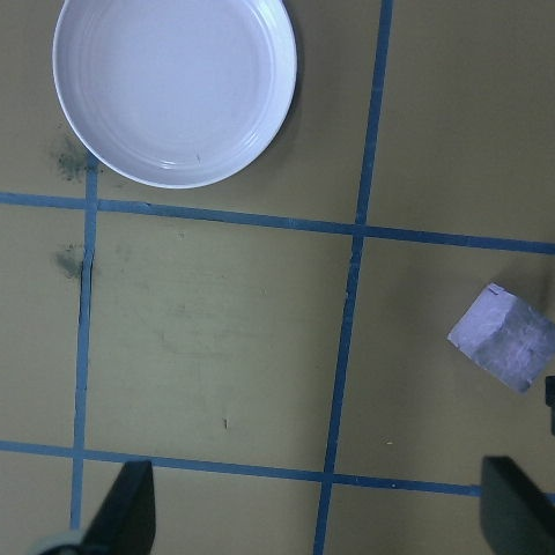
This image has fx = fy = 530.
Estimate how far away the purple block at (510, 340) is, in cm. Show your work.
Actual size ≈ 7.8 cm
Edge pixels: (469, 308), (545, 367)
Size in the image = √((545 - 469)² + (367 - 308)²) = 96 px
Depth = focal length × actual size / size in the image = 530 × 7.8 / 96 = 43.1 cm
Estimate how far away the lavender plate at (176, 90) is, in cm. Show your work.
Actual size ≈ 19.3 cm
Edge pixels: (57, 94), (293, 94)
Size in the image = 293 - 57 = 236 px
Depth = focal length × actual size / size in the image = 530 × 19.3 / 236 = 43.3 cm
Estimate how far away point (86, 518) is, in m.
0.523
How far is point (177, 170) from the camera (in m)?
0.461
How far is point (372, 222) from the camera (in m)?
0.477
